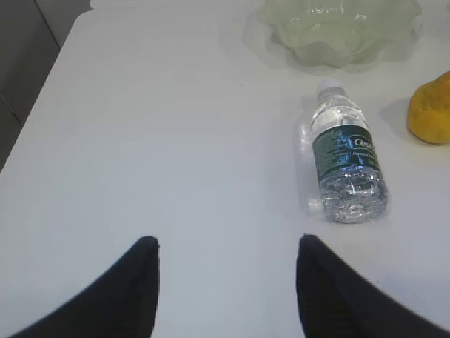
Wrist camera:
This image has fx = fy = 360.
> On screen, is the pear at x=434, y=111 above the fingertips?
Yes.
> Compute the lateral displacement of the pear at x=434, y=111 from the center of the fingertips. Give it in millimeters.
About 218 millimeters right, I think.
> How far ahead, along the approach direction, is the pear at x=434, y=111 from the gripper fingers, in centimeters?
About 27.7 centimeters, forward only.
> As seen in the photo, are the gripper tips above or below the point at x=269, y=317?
The gripper tips appear above the point at x=269, y=317 in the photo.
